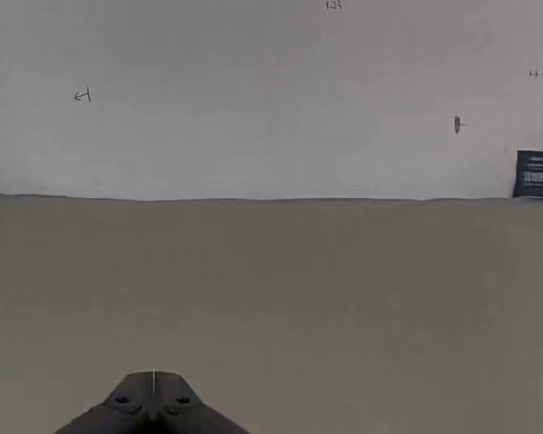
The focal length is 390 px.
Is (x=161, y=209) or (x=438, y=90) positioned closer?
(x=161, y=209)

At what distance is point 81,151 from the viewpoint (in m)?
0.927

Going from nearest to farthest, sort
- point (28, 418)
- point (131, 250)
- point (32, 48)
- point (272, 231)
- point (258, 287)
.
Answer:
point (28, 418), point (258, 287), point (131, 250), point (272, 231), point (32, 48)

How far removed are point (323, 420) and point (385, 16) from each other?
2.962 feet

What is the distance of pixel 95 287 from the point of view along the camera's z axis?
0.479 metres

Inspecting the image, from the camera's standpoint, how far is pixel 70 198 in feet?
2.950

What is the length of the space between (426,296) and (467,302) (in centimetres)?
5.8

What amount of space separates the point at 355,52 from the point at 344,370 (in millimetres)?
773

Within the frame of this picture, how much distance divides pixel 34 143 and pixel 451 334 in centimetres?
102.7

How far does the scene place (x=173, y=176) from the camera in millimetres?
963

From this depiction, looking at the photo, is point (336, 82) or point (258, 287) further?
point (336, 82)

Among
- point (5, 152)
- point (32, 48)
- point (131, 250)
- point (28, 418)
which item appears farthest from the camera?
point (5, 152)

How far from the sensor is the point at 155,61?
0.872m

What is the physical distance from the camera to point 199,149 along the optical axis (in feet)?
3.110

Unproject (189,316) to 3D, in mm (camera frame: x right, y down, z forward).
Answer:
(-90, 116, 436)

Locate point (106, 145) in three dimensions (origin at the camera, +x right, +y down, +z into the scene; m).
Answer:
(-0.416, -0.185, 0.926)

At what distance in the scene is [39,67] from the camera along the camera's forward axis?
0.845 m

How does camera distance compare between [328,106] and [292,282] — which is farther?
[328,106]

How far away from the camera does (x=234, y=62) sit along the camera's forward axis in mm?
890

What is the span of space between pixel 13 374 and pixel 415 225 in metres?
0.722

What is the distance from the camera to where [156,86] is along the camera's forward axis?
892 mm

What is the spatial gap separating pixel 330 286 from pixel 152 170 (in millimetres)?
611

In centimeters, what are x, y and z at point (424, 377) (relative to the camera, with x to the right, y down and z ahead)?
(15.5, 15.1, 35.1)
